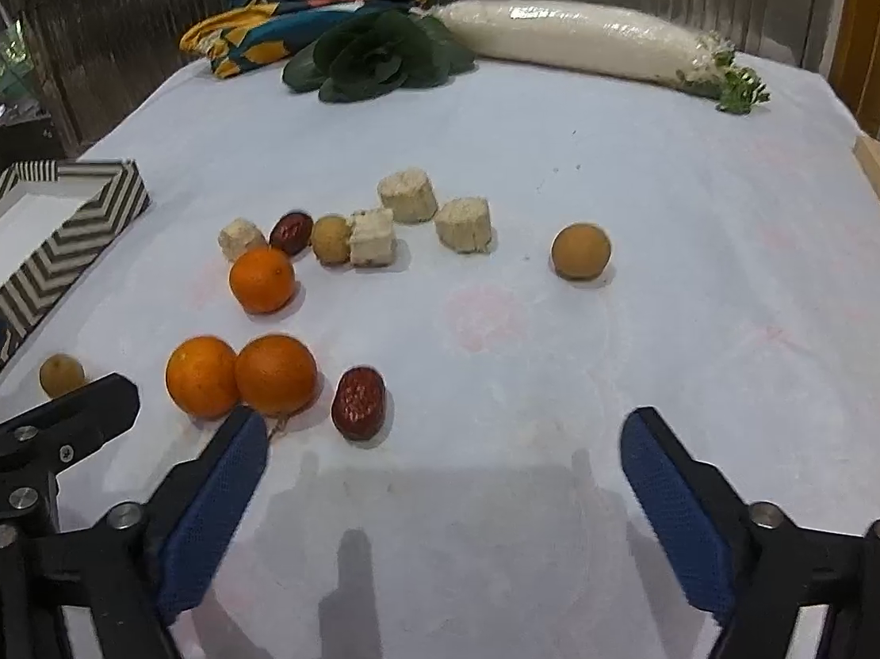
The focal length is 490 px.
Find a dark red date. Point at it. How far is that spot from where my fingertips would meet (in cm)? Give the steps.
Where the fingertips would meet: pixel (440, 417), depth: about 12.9 cm
Dark red date: pixel (358, 402), depth: about 17.1 cm
Forward = object depth - fingertip depth = 17.1 - 12.9 = 4.2 cm
Right of the fingertips: about -2.9 cm
Down from the fingertips: about 0.7 cm
Straight-line distance = sqrt(forward^2 + right^2 + down^2) = sqrt(4.2^2 + (-2.9)^2 + 0.7^2) = 5.2 cm
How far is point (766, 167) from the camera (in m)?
0.30
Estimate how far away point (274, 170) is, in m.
0.33
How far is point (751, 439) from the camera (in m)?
0.16
